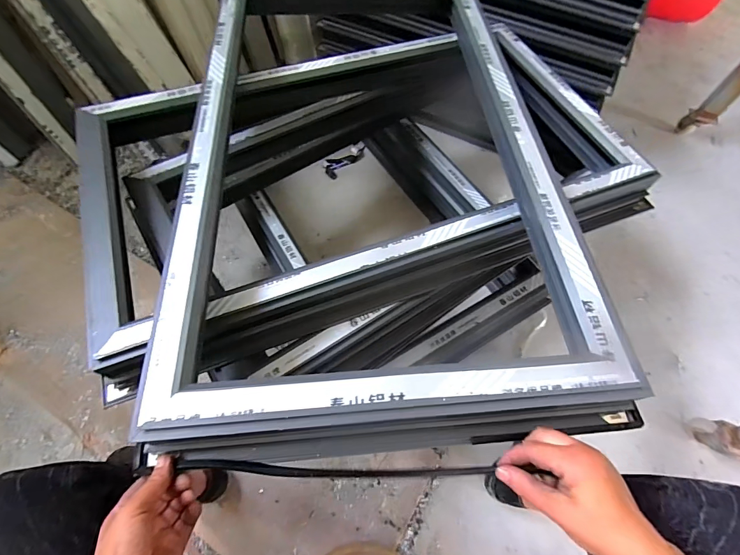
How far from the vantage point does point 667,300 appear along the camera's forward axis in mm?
1014

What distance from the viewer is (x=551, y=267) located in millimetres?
459

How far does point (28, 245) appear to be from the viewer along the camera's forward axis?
1.017 m

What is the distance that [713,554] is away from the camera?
35.0 centimetres

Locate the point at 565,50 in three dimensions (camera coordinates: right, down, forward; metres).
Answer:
(0.507, -0.588, 0.972)

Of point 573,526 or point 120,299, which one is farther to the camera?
point 120,299

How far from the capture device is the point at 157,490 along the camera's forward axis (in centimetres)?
35.5

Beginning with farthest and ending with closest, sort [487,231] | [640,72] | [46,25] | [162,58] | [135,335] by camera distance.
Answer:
[640,72] > [162,58] > [46,25] > [487,231] > [135,335]

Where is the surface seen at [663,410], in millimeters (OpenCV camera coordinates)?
(699, 317, 896)

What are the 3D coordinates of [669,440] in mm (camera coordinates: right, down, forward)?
(689, 375, 866)

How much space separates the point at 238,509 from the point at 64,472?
468 mm

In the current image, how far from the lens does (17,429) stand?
2.697ft

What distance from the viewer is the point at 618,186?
620 mm

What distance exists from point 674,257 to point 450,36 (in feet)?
2.888

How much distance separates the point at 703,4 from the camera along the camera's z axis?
1612 millimetres

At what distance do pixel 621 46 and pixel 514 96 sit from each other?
561mm

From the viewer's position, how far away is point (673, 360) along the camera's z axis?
94.6 cm

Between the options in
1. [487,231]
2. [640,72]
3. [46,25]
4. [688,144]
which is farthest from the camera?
[640,72]

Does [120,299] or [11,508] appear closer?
[11,508]

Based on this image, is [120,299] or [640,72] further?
[640,72]

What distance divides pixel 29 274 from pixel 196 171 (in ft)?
2.786

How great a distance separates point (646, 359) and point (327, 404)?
97.6 cm

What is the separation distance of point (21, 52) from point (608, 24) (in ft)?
4.697
